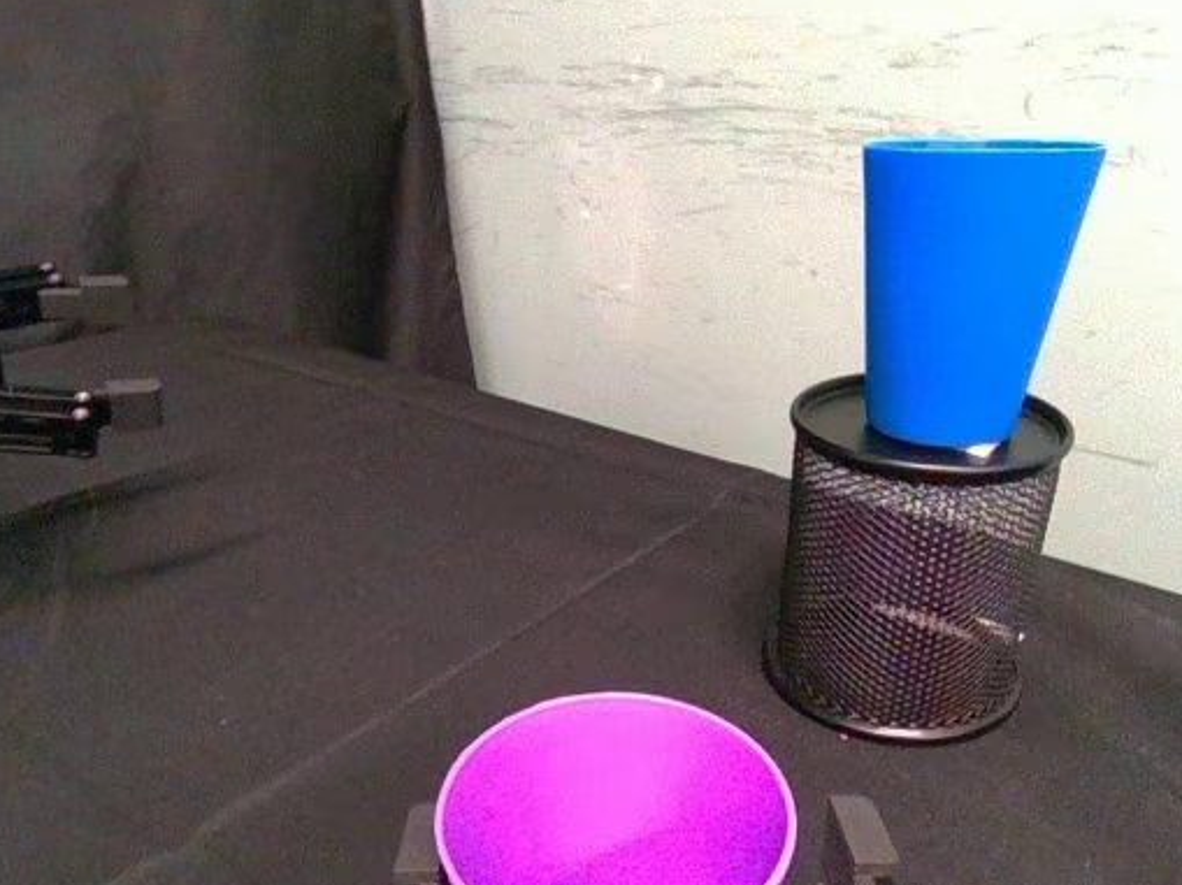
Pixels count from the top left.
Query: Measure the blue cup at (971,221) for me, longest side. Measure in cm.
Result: 8.5 centimeters
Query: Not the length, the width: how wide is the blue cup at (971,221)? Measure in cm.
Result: 5.0 centimeters
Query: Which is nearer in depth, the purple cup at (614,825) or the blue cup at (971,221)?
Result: The purple cup
